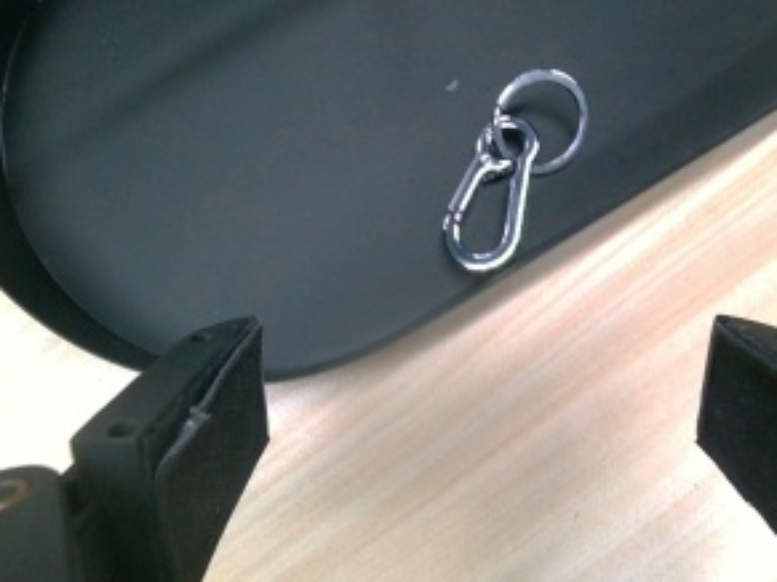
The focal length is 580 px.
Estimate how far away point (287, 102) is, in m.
0.176
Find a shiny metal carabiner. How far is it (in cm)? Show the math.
Pixel: (492, 166)
Edges: (469, 267), (518, 120)
Apparent size = sqrt((518 - 469)**2 + (267 - 120)**2) = 155 px
Real size ~ 4.9 cm
Distance = focal length * real size / apparent size = 580 * 4.9 / 155 = 18.3 cm
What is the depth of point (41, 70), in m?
0.170
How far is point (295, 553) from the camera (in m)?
0.170
